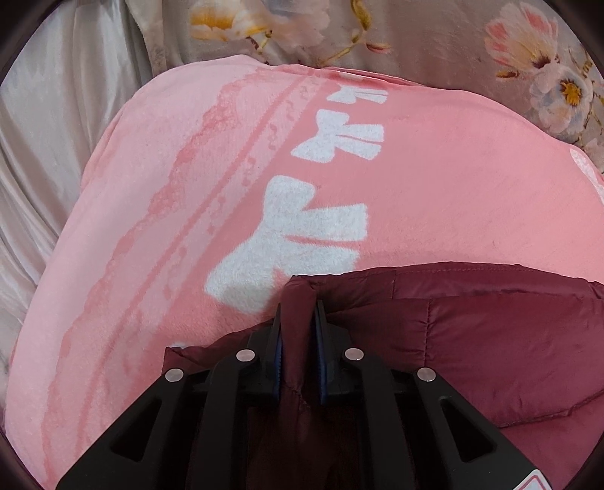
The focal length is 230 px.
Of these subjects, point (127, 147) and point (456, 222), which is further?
point (127, 147)

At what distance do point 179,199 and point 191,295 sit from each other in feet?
0.373

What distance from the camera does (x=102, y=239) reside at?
18.5 centimetres

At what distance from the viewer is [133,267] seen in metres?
0.163

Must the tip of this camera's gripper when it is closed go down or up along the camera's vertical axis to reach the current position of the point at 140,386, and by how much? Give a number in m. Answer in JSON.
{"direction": "down", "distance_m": 0.051}

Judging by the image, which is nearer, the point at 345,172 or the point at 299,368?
the point at 299,368

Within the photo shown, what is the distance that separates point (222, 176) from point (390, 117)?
0.736ft

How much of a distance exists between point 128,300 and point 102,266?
7.0 cm

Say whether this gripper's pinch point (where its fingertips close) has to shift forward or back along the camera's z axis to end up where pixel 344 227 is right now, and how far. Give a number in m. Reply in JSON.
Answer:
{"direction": "forward", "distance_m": 0.034}

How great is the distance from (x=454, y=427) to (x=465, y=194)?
20.2 cm

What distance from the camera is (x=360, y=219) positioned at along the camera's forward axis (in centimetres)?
16.9

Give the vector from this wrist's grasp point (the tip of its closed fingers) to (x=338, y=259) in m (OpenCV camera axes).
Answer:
(0.023, -0.030, 0.019)

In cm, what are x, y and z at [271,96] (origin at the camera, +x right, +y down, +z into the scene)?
(-4.4, -21.0, 26.2)

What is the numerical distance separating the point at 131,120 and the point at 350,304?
1.314 feet

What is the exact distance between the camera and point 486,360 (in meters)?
0.090

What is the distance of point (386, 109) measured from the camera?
0.266m

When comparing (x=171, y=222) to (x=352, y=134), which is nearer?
(x=171, y=222)

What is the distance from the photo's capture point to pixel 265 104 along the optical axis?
255 millimetres

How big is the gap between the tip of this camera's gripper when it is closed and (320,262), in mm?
36

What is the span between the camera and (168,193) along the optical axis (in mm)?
207

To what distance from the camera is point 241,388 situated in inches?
2.54

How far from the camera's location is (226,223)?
0.177 m

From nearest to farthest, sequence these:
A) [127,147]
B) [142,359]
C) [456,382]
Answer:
[456,382] → [142,359] → [127,147]

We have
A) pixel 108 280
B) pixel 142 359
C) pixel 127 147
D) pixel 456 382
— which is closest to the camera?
pixel 456 382

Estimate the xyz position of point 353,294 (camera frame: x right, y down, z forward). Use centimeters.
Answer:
(2.9, 2.4, 13.4)

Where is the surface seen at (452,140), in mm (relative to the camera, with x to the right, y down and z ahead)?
(184, -140, 222)

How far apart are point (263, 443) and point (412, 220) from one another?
17.4 centimetres
